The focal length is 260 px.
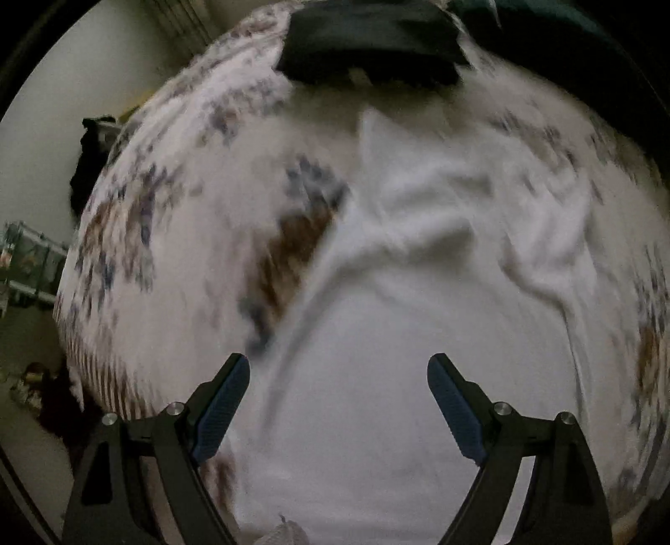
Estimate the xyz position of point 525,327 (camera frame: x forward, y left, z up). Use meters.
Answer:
(0.240, -0.224, -0.050)

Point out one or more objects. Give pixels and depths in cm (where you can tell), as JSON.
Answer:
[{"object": "white T-shirt", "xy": [411, 319], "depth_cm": 26.3}, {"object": "dark folded garment", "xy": [369, 42]}, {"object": "floral bedspread", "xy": [176, 260], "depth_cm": 30.6}]

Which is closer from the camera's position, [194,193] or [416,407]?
[416,407]

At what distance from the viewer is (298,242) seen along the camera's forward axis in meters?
0.303

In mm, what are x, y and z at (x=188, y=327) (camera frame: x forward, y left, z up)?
(291, 191, -54)

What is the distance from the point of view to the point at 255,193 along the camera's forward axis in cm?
32.8

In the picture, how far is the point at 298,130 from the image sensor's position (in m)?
0.348

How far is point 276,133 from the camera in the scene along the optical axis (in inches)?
13.70

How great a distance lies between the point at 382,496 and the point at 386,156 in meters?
0.431

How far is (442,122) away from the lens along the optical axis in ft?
1.088

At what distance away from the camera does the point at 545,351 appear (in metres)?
0.226

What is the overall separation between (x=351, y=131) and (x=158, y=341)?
1.362 ft

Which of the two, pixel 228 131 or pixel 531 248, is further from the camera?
pixel 228 131

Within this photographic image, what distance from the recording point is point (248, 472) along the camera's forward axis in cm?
23.4

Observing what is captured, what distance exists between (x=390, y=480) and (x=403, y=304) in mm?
199

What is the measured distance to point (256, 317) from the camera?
284 millimetres

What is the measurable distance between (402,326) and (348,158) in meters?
0.239
